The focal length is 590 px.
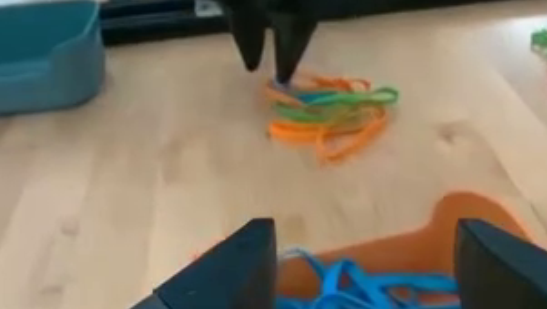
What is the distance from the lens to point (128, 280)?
34.2cm

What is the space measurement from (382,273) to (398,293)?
13 millimetres

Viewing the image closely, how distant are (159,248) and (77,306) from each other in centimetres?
5.5

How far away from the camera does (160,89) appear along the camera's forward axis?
51.5 cm

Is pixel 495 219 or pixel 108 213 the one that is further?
pixel 108 213

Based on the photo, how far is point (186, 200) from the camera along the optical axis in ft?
1.292

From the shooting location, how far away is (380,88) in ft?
1.534

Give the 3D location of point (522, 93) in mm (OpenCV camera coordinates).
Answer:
(199, -49, 456)

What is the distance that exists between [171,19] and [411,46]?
23.8cm

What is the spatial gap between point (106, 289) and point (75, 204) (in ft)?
0.280

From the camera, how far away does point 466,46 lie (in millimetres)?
526

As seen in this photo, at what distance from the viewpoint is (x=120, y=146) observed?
45.4cm

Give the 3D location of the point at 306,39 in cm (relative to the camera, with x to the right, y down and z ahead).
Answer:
(2.5, -8.6, 43.9)

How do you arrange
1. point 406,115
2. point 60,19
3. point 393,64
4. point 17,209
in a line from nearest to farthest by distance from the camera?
point 17,209 < point 406,115 < point 393,64 < point 60,19

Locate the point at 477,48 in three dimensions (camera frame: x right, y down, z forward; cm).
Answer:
(18.5, -9.7, 52.1)

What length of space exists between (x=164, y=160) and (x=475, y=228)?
0.352m

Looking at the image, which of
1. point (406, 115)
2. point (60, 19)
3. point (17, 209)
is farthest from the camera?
point (60, 19)

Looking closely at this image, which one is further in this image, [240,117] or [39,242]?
[240,117]

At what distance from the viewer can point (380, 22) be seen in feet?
1.905

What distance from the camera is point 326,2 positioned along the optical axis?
0.374m

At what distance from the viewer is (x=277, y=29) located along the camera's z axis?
425 mm

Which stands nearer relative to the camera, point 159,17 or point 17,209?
point 17,209

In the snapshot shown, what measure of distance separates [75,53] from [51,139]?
70mm
